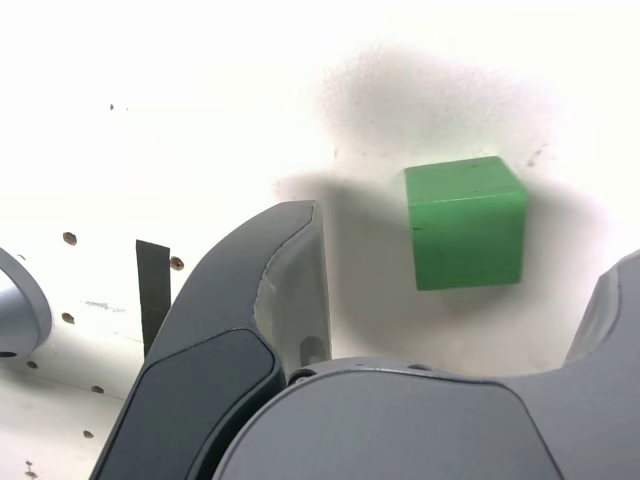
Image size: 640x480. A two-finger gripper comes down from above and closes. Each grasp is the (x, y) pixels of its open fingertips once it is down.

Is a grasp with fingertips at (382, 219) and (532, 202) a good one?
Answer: Yes

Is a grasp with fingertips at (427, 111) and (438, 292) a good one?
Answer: Yes

